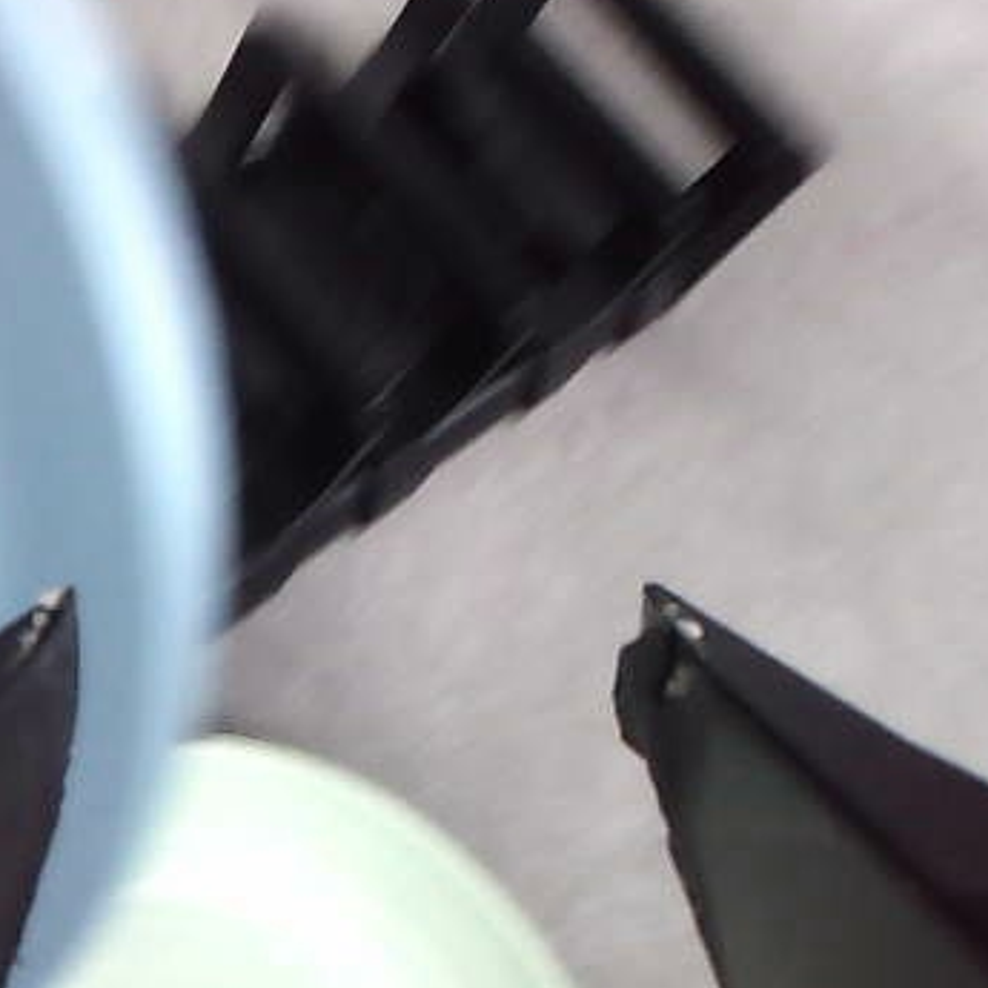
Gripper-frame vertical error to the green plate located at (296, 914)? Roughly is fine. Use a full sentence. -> In the gripper frame, the vertical correction needed to align with the green plate is 14 centimeters down.
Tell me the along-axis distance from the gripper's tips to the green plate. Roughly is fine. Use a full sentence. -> Ignoring sideways offset, the green plate is ahead of the fingertips along the tool axis by 12 centimeters.
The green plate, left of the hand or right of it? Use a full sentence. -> From the hand's current position, the green plate is to the left.
